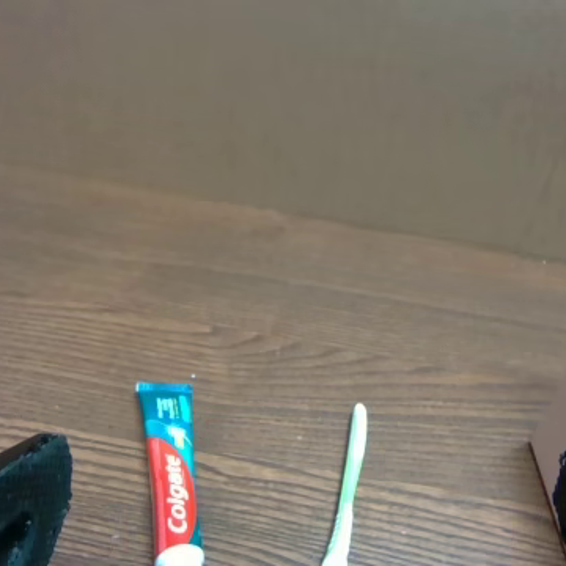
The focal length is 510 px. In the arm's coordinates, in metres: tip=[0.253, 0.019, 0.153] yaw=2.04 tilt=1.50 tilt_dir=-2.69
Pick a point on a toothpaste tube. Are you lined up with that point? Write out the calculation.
Toothpaste tube: pixel (164, 398)
Where the gripper would land if lowered vertically: below the picture
Gap right in the picture ≈ -0.065 m
Gap up in the picture ≈ 0.172 m
Picture right, in the arm's axes = (cos(yaw), sin(yaw)) = (cos(2.04), sin(2.04)) = (-0.452, 0.892)
Picture up, in the arm's axes = (-sin(yaw), cos(yaw)) = (-0.892, -0.452)
Move = gap right × picture right + gap up × picture up = -0.065 × (-0.452, 0.892) + 0.172 × (-0.892, -0.452) = (-0.124, -0.136) m
Goal = tip + move = (0.253, 0.019) + (-0.124, -0.136) = (0.129, -0.117) m
Length of the move = √((-0.124)² + (-0.136)²) = 0.184 m
Lined up (within 0.02 m)? 0.184 ≥ 0.02, so no
